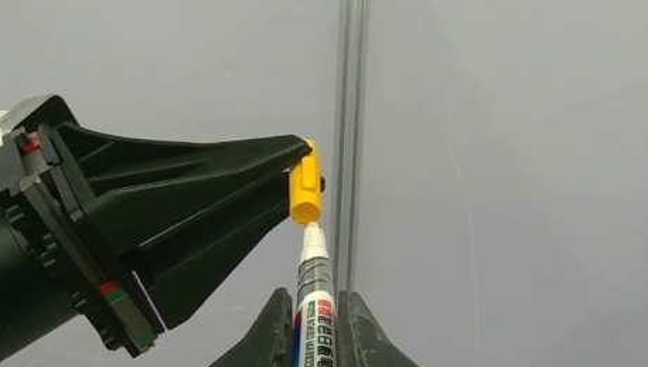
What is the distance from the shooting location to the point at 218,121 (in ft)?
2.57

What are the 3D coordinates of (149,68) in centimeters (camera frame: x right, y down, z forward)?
(-20.3, -13.2, 72.2)

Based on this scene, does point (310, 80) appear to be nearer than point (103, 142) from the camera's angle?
No

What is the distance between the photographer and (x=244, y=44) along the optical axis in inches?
31.79

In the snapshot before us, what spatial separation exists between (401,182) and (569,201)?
241 millimetres

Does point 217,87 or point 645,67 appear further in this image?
point 217,87

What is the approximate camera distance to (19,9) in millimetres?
632

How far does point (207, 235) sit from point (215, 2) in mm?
610

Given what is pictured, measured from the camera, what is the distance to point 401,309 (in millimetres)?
885

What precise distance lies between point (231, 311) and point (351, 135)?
0.32m

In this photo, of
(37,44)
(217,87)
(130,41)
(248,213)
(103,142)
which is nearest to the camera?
(248,213)

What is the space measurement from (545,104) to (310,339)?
2.216 feet

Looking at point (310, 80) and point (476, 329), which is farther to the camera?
point (310, 80)

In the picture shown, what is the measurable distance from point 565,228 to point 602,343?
0.454ft

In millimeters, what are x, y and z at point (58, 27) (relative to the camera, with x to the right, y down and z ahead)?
(-279, -163, 655)

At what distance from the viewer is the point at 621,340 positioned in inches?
26.70

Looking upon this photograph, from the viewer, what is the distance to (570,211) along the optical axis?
0.72 meters

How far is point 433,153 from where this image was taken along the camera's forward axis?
0.84 m

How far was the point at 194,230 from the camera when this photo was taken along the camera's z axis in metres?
0.23

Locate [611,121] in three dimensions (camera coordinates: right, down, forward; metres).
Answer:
(0.320, -0.068, 0.685)

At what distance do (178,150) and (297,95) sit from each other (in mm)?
626

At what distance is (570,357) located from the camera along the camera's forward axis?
718mm

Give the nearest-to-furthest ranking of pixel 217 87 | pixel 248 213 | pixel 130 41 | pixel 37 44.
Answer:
pixel 248 213 → pixel 37 44 → pixel 130 41 → pixel 217 87
